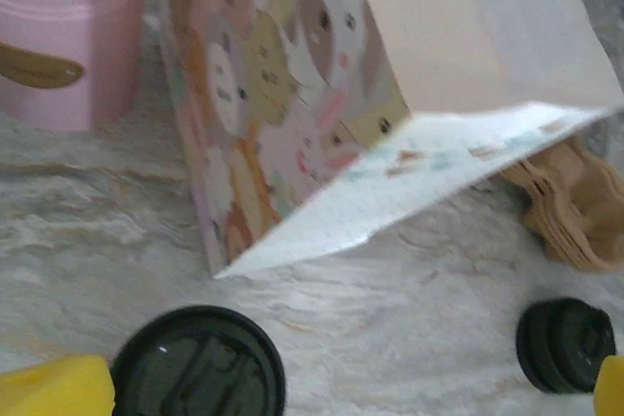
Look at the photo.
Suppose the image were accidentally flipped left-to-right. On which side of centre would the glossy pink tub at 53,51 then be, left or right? right
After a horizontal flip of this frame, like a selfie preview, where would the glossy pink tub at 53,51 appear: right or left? right
